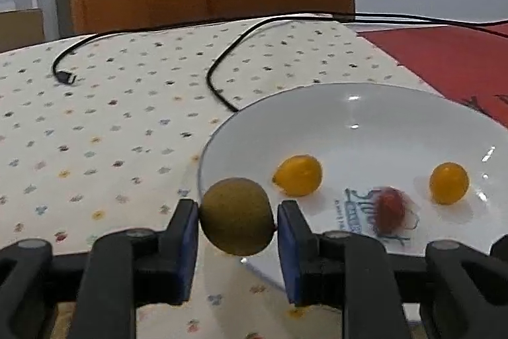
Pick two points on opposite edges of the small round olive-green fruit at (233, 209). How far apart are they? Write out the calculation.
True size ≈ 2.3 cm
Edge pixels: (226, 179), (245, 255)
Size in the image = sqrt((245 - 226)^2 + (255 - 179)^2) = 78 px
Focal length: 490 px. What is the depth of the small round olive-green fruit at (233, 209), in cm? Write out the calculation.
Depth = focal length * true size / size in the image = 490 * 2.3 / 78 = 14.4 cm
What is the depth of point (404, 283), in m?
0.095
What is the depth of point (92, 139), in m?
0.345
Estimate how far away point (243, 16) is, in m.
0.756
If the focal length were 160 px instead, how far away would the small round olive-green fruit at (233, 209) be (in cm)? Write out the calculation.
Depth = focal length * true size / size in the image = 160 * 2.3 / 78 = 4.7 cm
